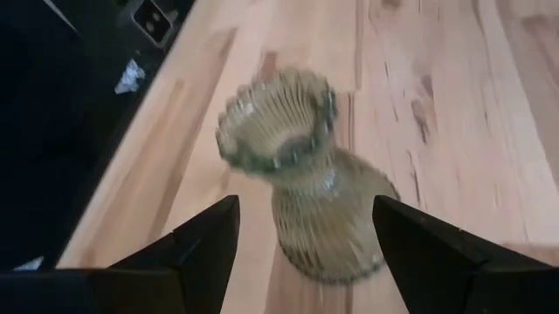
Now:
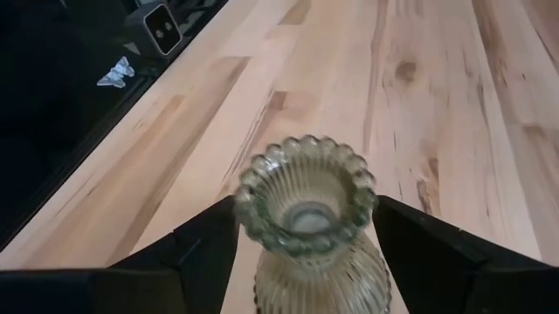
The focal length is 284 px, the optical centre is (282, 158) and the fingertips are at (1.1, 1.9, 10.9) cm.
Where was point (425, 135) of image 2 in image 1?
[417, 56]
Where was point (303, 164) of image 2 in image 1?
[276, 100]
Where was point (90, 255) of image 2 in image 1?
[132, 236]
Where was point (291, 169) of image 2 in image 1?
[267, 109]
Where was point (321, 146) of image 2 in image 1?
[287, 78]
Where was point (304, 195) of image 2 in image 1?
[287, 130]
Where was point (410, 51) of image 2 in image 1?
out of view
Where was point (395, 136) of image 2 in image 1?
[386, 65]
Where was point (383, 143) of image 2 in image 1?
[375, 75]
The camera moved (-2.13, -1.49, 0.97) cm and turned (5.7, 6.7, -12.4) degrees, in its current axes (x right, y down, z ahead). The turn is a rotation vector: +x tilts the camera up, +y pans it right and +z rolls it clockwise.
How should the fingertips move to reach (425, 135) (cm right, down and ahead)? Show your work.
Same point in image 1: (417, 56)
Lens distortion: small
Without the rotation = (417, 56) rotated by (-5.7, -6.7, 12.4) degrees = (390, 116)
Shift in x = 390 - 425 = -35 px
Pixels from centre = 390 - 282 = 108 px
Depth = (focal length · move right - pixels from centre · move ahead) / shift = (284 · (-2.13) - 108 · 0.97) / (-35) = (-604.92 - 104.76) / (-35) = -709.68 / (-35) = 20.3 cm
Right of the camera = (x - centre x) · depth / focal length = (425 - 282) · 20.3 / 284 = 10.2 cm
Down from the camera = (y - centre y) · depth / focal length = (135 - 158) · 20.3 / 284 = -1.6 cm
Offset = (right, down, depth) - fingertips = (10.2, -1.6, 20.3) - (1.1, 1.9, 10.9) = (9.1, -3.5, 9.4) cm
Between the fingers? no
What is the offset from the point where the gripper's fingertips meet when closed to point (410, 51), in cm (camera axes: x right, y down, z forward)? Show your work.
Same point in image 1: out of view, so can't triangulate
Depth ≈ 27.2 cm
Right of the camera = (x - centre x) · depth / focal length = (410 - 282) · 27.2 / 284 = 12.3 cm
Down from the camera = (y - centre y) · depth / focal length = (51 - 158) · 27.2 / 284 = -10.2 cm
Offset = (right, down, depth) - fingertips = (12.3, -10.2, 27.2) - (1.1, 1.9, 10.9) = (11.2, -12.1, 16.3) cm
Between the fingers? no
